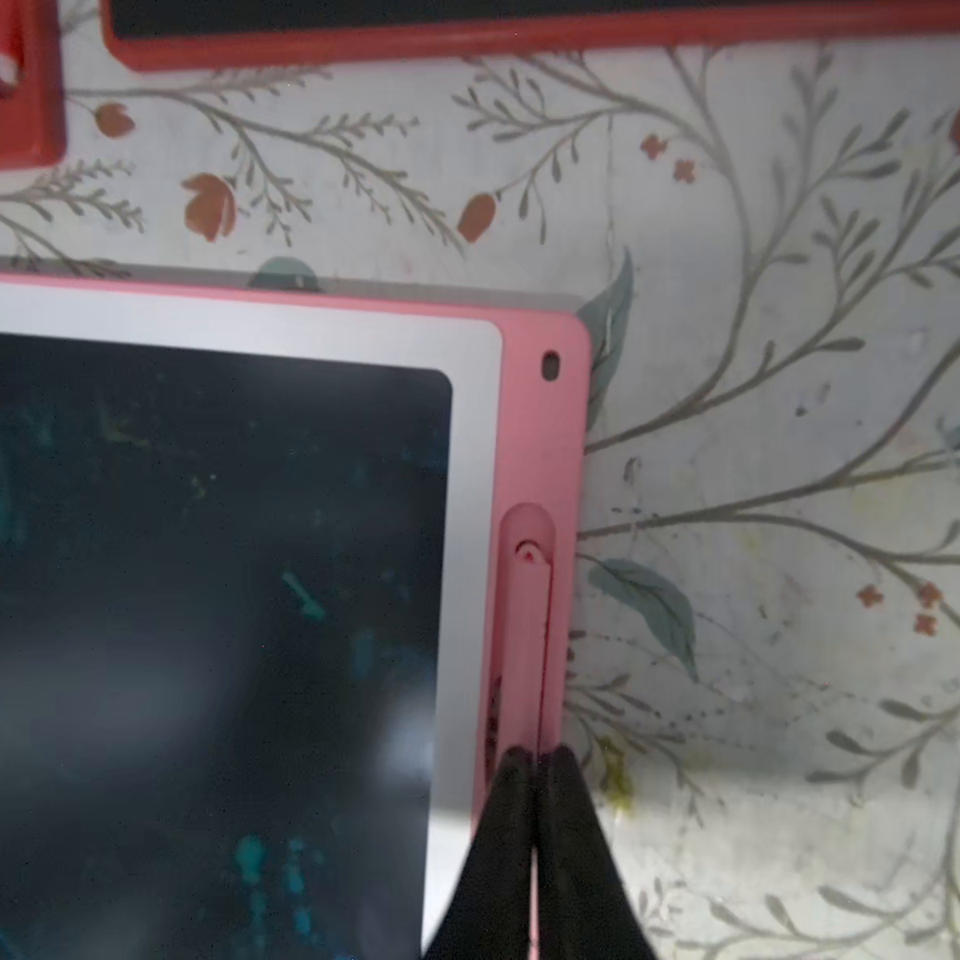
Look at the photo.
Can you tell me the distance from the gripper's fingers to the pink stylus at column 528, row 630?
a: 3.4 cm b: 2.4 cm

b

